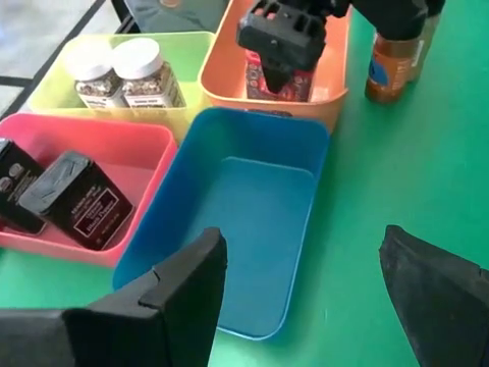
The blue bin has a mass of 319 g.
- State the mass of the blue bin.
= The blue bin has a mass of 319 g.
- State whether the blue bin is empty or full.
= Empty
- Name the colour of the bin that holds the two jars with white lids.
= Yellow-green
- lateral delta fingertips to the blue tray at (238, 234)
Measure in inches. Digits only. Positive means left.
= +1.7
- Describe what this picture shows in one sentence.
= Colourful plastic bins, some holding small spice containers, sit on a green surface, with black gripper fingers in the foreground and another black gripper at the top.
